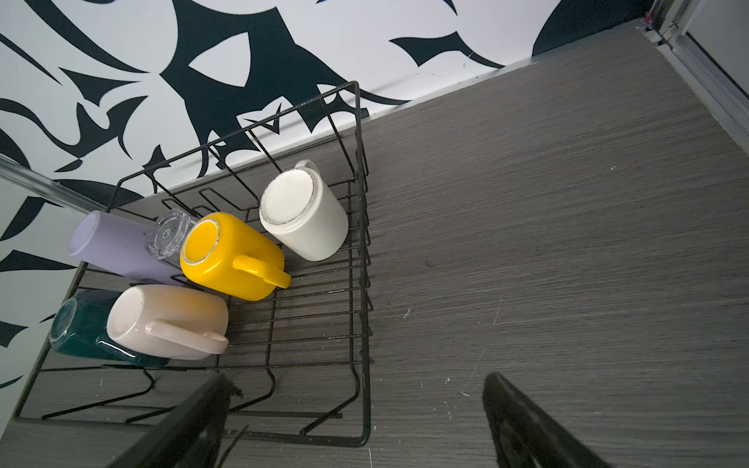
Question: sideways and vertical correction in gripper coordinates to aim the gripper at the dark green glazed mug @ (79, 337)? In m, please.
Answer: It's 0.310 meters left and 0.140 meters down.

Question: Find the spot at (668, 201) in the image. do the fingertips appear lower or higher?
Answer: The fingertips are lower in the image.

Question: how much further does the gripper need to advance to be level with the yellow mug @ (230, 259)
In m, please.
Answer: 0.178 meters in the pointing direction.

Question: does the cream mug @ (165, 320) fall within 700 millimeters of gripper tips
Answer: Yes.

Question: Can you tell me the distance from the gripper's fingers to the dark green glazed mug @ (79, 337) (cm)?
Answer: About 37.4 centimeters straight-line.

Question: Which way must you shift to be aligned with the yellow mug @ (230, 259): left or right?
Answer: My answer: left.

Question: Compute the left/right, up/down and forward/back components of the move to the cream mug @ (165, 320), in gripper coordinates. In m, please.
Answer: The TCP reaches the cream mug @ (165, 320) after a tool-frame translation of 0.205 meters left, 0.116 meters down and 0.155 meters forward.

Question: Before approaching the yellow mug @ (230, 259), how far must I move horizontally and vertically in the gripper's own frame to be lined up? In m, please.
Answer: The gripper should go 0.132 meters left and 0.058 meters down.

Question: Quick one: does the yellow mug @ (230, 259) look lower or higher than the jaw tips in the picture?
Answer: In the picture, the yellow mug @ (230, 259) appears higher than the jaw tips.

